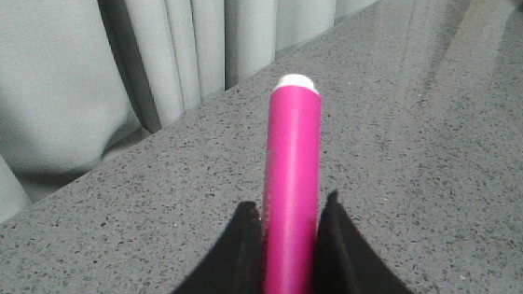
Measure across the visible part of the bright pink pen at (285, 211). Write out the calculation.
Actual span: about 1.2 cm
Endpoints: (263, 210), (316, 213)
Apparent span = sqrt((316 - 263)^2 + (213 - 210)^2) = 53 px
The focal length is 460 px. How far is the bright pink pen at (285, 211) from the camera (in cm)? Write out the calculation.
Depth = focal length * actual span / apparent span = 460 * 1.2 / 53 = 10.4 cm
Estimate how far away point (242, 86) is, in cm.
40.8
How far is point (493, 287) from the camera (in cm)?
25.1
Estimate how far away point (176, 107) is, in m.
0.377
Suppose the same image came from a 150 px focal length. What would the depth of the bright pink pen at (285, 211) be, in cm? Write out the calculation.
Depth = focal length * actual span / apparent span = 150 * 1.2 / 53 = 3.4 cm
